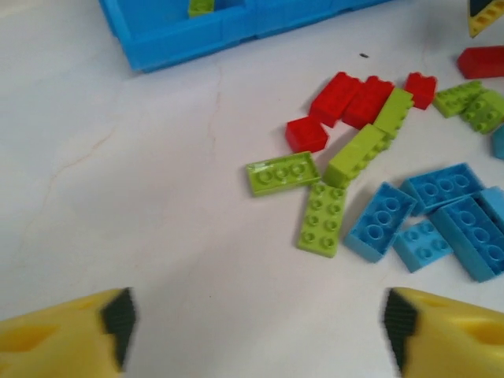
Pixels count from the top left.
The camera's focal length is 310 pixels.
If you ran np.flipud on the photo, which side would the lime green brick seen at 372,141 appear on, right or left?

right

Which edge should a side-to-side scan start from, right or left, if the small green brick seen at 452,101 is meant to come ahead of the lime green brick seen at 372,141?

right

